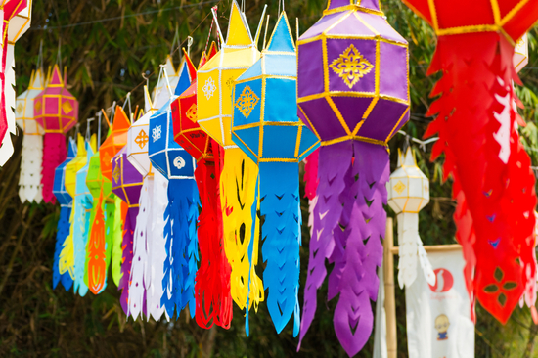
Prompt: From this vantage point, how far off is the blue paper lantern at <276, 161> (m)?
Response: approx. 2.36m

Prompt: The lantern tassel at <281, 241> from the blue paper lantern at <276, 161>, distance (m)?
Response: approx. 0.20m

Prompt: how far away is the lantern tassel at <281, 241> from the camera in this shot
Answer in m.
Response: approx. 2.30m

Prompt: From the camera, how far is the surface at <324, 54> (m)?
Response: approx. 2.06m

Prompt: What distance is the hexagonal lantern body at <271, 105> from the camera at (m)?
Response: approx. 2.30m

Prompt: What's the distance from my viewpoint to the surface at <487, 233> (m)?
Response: approx. 1.80m

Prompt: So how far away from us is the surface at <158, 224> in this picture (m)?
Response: approx. 2.82m

